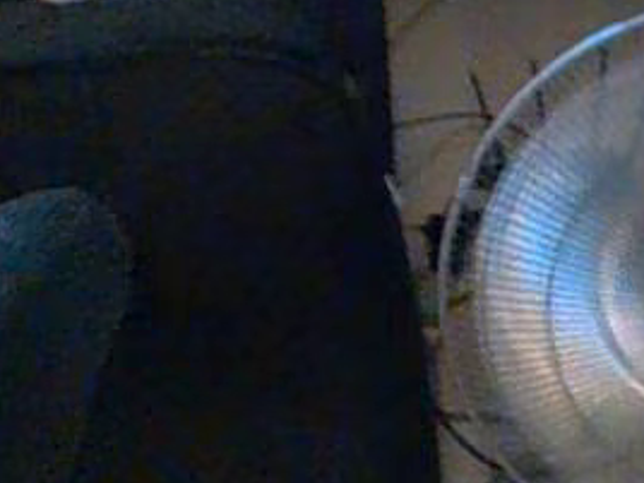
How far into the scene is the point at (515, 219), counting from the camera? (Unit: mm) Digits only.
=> 718
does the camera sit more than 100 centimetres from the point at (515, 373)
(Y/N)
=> N
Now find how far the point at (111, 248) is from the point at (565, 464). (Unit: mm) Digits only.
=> 694
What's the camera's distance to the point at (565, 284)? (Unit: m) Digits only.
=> 0.717
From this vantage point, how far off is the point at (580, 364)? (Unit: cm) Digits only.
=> 72.3
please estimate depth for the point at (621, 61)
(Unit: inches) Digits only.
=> 27.0
